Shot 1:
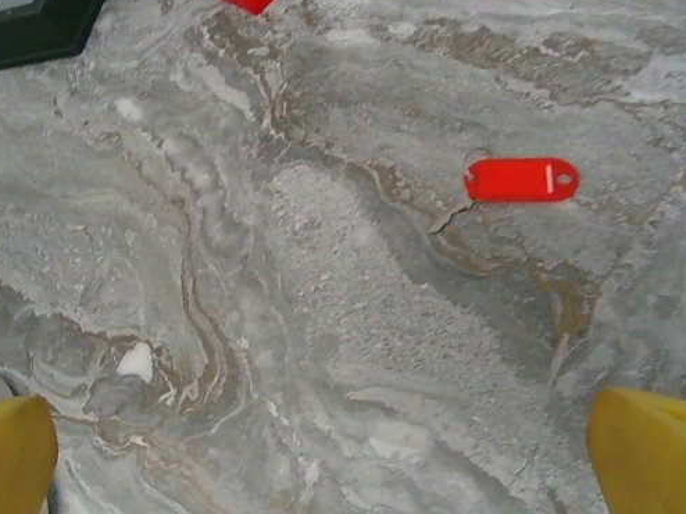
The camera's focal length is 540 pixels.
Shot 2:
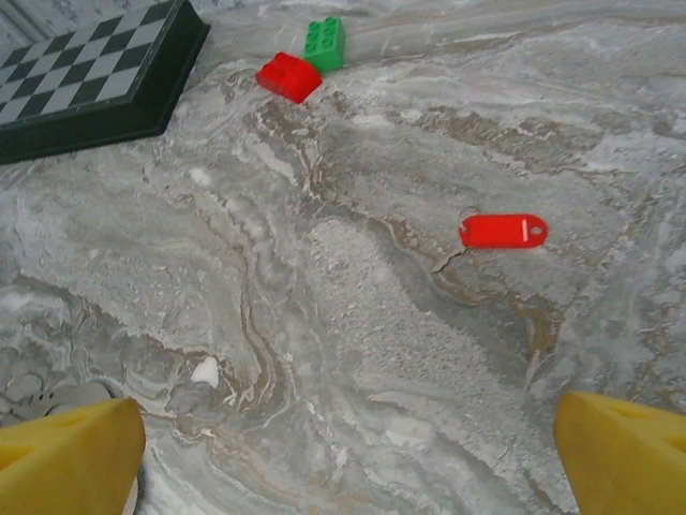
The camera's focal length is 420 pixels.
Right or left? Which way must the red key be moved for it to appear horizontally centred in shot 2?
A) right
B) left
B
